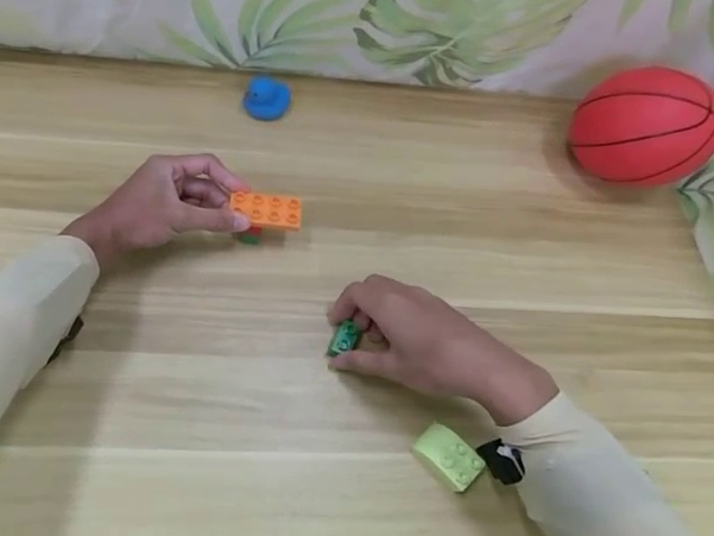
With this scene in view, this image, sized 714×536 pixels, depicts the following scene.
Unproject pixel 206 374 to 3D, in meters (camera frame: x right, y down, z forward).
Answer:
(-0.122, 0.095, 0.458)

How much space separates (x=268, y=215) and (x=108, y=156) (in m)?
0.18

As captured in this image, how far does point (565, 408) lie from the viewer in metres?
0.40

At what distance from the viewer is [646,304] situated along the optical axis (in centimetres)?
60.7

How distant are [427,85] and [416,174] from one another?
14.5cm

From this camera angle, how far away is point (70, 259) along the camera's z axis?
36.4 centimetres

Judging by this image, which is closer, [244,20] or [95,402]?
[95,402]

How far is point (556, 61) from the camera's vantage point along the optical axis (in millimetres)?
661

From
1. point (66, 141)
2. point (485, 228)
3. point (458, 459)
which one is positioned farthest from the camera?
point (485, 228)

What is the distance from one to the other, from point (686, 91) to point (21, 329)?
0.60m

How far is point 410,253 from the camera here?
57.0 centimetres

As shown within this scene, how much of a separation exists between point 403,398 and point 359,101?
36.3cm

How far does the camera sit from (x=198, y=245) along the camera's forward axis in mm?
515

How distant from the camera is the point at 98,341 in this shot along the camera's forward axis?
0.45 metres

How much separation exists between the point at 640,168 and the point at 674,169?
2.8 centimetres

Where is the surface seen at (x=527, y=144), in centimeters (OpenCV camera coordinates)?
(18.8, -15.6, 67.3)

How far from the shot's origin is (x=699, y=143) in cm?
58.1

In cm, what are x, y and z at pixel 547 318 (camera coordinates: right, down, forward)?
(17.4, 5.0, 57.6)

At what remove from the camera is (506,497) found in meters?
0.49

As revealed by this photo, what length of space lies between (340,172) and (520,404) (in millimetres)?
307

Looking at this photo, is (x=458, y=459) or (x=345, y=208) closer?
(x=458, y=459)

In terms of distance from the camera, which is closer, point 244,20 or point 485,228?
point 244,20

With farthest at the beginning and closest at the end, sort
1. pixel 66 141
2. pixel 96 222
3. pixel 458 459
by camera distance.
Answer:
1. pixel 66 141
2. pixel 458 459
3. pixel 96 222
